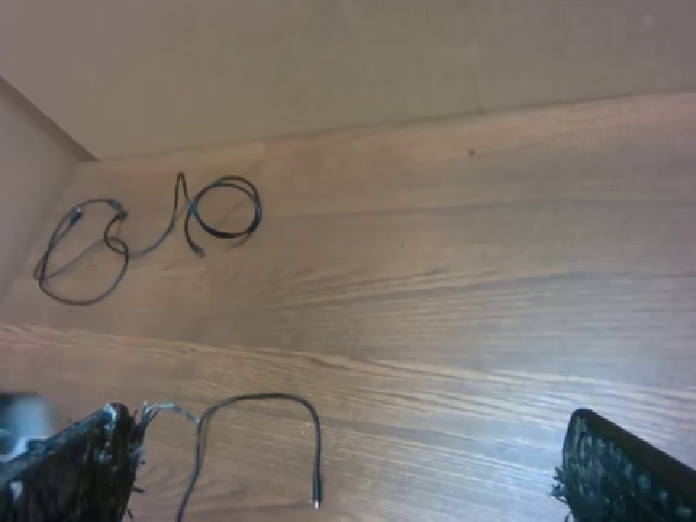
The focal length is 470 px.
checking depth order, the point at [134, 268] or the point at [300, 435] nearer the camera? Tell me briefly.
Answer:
The point at [300, 435], by the look of it.
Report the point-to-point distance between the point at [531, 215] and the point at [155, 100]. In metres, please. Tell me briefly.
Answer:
About 0.646 m.
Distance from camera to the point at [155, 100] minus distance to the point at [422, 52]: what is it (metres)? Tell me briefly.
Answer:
Estimated 0.197 m.
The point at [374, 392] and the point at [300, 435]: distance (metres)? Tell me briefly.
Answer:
approx 0.101 m
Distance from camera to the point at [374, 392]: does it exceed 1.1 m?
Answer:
No
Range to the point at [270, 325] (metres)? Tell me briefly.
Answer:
Looks like 0.641 m.
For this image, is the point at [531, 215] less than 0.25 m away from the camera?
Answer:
No
